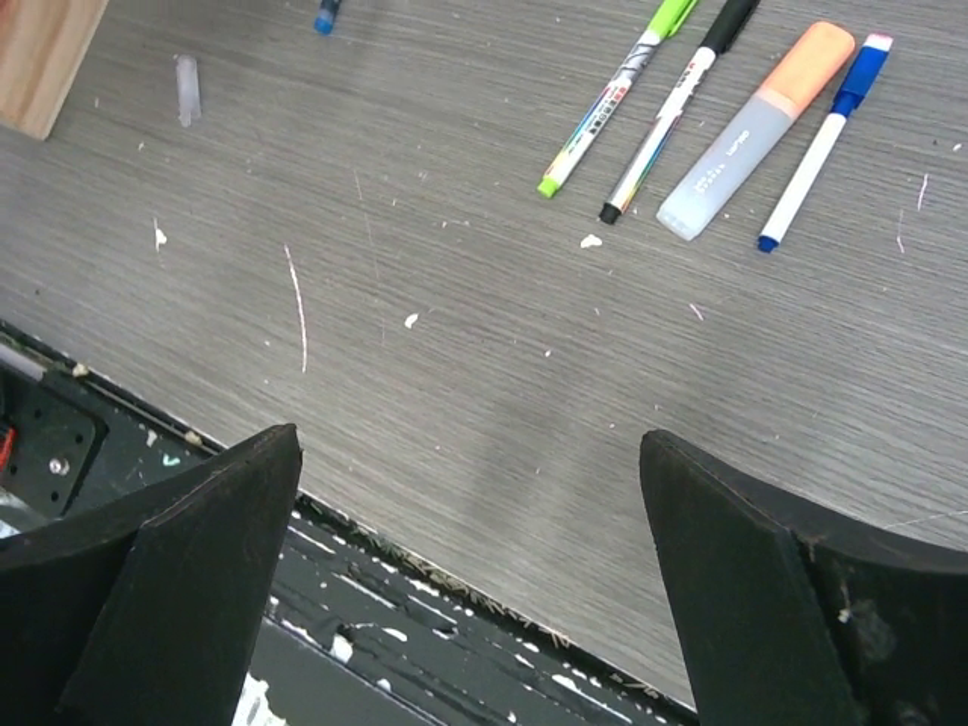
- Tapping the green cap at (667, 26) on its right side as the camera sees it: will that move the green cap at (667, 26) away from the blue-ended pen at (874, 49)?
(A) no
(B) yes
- B
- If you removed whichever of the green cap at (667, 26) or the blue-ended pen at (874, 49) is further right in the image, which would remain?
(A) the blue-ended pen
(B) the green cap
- B
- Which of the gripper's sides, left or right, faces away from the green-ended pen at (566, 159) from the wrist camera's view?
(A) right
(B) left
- B
